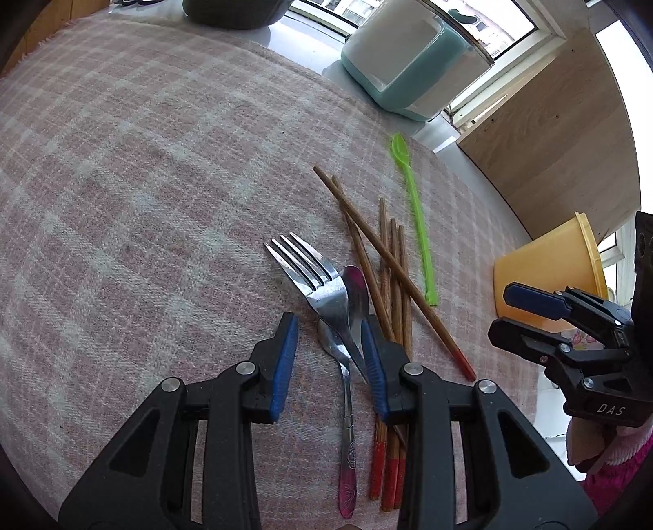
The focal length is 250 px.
Which one is more in the foreground, the surface at <361, 69> or the surface at <325, 136>?
(a) the surface at <361, 69> (b) the surface at <325, 136>

(b)

Which is closest to the camera between the surface at <150, 176> and the surface at <452, 233>?
(a) the surface at <150, 176> (b) the surface at <452, 233>

(a)

Is it the surface at <380, 54> or the surface at <454, 103> that's closer to the camera?
(a) the surface at <454, 103> (b) the surface at <380, 54>

(b)

Is distance camera to the surface at <354, 428> smaller than 30 cm?
(a) Yes (b) No

(a)

